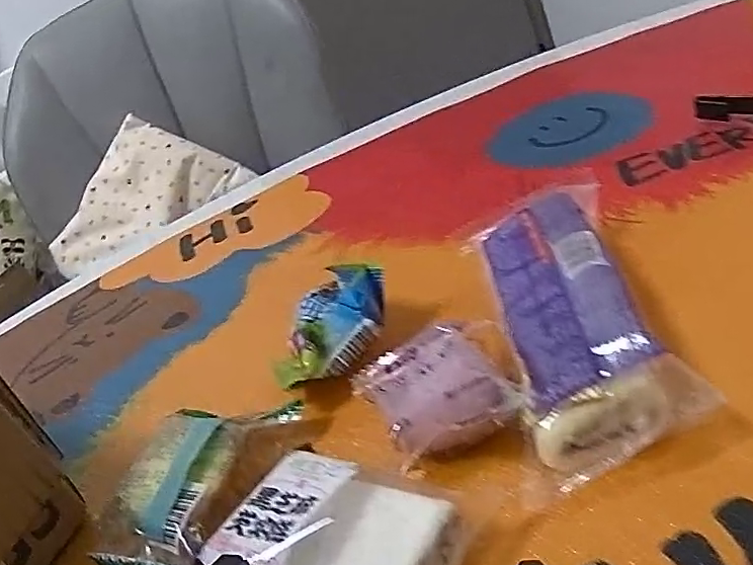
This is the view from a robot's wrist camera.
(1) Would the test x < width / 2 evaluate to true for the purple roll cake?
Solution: no
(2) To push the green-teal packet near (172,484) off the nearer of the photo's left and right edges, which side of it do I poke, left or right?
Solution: right
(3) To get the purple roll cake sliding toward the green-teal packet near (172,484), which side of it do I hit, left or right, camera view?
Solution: right
